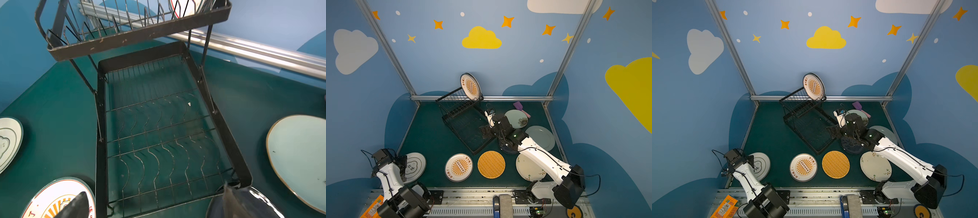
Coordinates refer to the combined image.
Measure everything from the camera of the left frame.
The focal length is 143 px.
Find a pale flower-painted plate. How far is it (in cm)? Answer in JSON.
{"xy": [304, 162], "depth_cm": 30.7}
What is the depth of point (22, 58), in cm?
51.6
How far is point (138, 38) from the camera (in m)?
0.204
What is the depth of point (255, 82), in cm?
42.5
